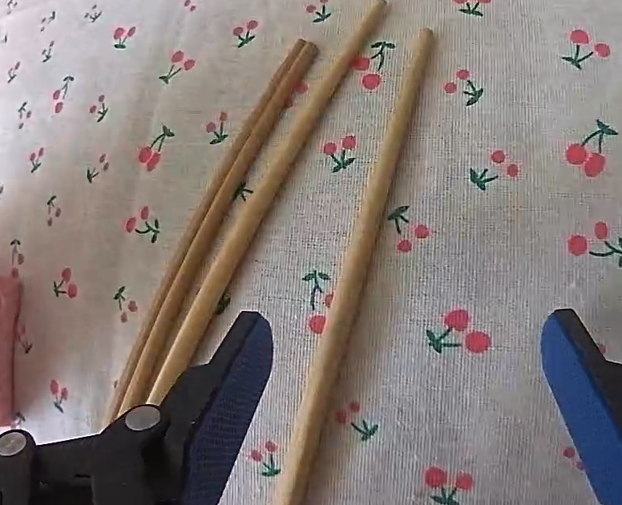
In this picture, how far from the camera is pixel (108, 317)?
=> 173 mm.
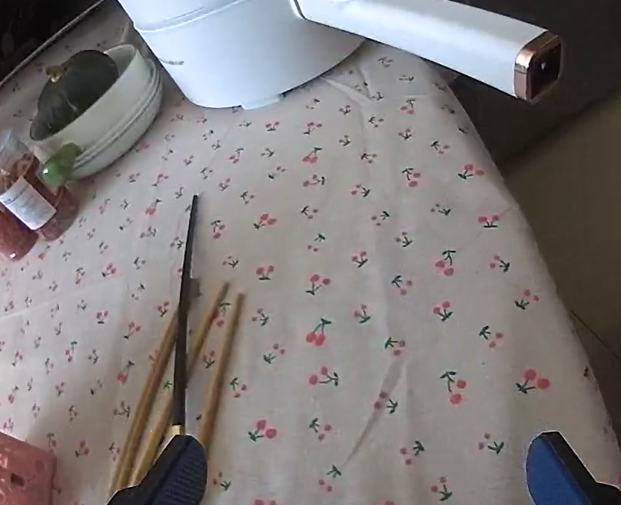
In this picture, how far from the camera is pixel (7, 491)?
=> 237 mm.
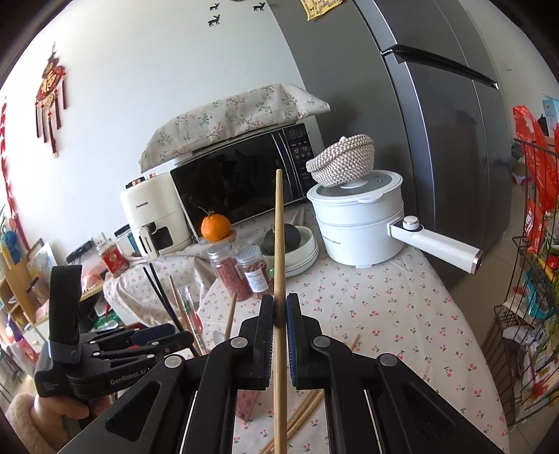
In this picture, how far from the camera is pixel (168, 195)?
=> 669 mm.
